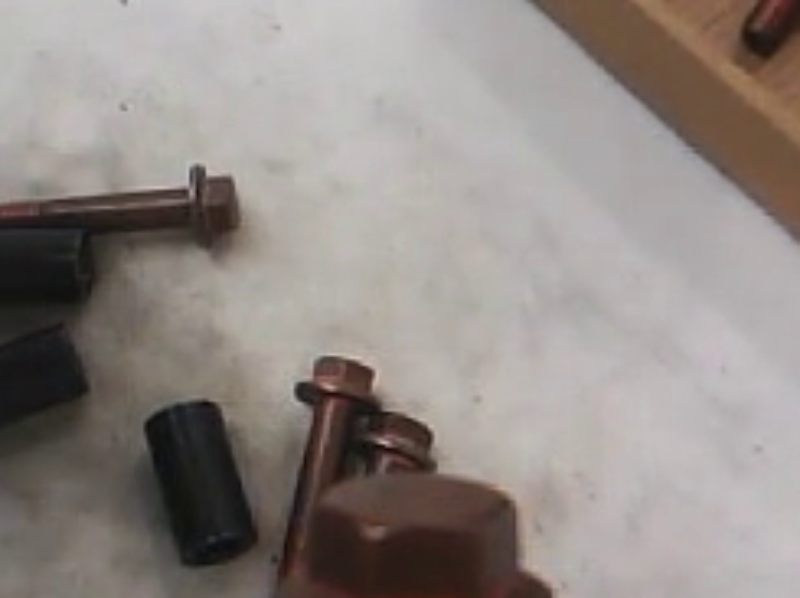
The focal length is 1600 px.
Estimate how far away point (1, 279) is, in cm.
37.7
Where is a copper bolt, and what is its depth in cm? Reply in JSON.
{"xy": [334, 390], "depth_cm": 36.3}
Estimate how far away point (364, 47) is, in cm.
42.1
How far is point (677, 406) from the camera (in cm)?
38.0
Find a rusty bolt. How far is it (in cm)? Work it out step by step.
Pixel: (406, 570)
Edge pixels: (298, 565), (520, 565)
Apparent size = 520 − 298 = 222 px
True size ≈ 1.6 cm
Depth = focal length × true size ÷ apparent size = 1600 × 1.6 ÷ 222 = 11.5 cm
